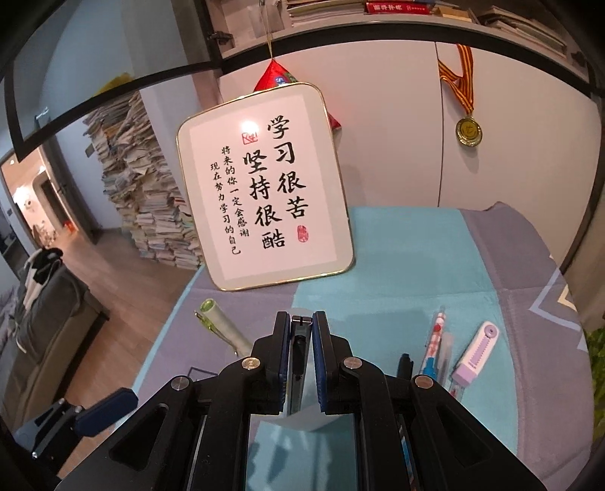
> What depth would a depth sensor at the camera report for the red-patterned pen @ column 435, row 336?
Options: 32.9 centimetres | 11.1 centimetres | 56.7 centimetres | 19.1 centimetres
19.1 centimetres
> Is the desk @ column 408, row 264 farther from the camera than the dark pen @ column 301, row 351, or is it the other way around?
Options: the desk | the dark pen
the desk
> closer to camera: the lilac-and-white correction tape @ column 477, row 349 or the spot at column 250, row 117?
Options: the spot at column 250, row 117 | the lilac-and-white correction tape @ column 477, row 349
the lilac-and-white correction tape @ column 477, row 349
